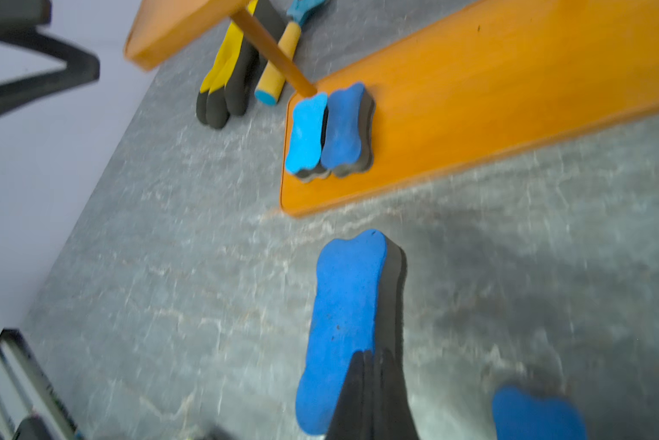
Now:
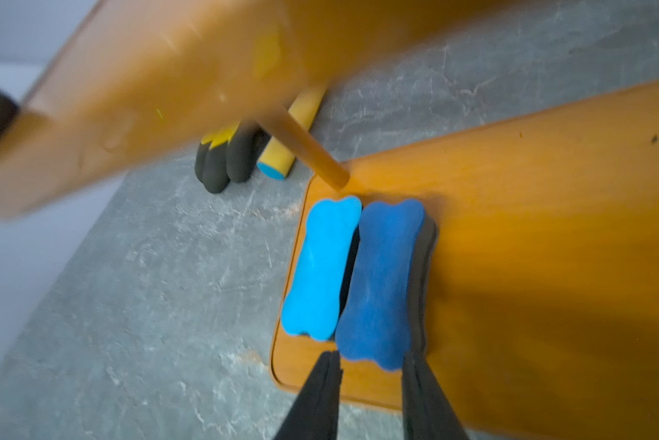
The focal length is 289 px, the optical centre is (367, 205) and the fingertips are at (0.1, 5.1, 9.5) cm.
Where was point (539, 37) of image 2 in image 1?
out of view
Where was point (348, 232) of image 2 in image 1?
[320, 111]
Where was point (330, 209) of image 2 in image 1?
[307, 103]
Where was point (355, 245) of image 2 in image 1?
[326, 115]
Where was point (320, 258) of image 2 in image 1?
[305, 130]
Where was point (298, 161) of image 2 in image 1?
[285, 90]
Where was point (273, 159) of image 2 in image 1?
[268, 86]
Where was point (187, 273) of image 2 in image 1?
[206, 188]
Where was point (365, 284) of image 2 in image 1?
[334, 130]
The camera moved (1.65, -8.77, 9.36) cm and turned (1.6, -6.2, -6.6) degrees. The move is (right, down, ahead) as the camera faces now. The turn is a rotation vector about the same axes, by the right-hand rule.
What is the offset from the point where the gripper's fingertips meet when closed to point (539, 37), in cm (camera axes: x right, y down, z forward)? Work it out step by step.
Match in image 1: out of view, so can't triangulate
Depth ≈ 18.3 cm
Right of the camera ≈ 10.9 cm
Down from the camera ≈ -9.9 cm
Offset = (right, down, depth) - fingertips = (10.9, -9.9, 18.3) - (0.1, 5.1, 9.5) = (10.8, -15.0, 8.8) cm
Between the fingers? no
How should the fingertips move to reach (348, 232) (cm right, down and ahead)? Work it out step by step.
Match in image 1: (320, 111)
Lens distortion: small, but non-square pixels can throw off triangulation
Depth ≈ 15.1 cm
Right of the camera = (x - centre x) · depth / focal length = (348 - 367) · 15.1 / 289 = -1.0 cm
Down from the camera = (y - centre y) · depth / focal length = (232 - 205) · 15.1 / 289 = 1.4 cm
Offset = (right, down, depth) - fingertips = (-1.0, 1.4, 15.1) - (0.1, 5.1, 9.5) = (-1.1, -3.7, 5.6) cm
Between the fingers? no
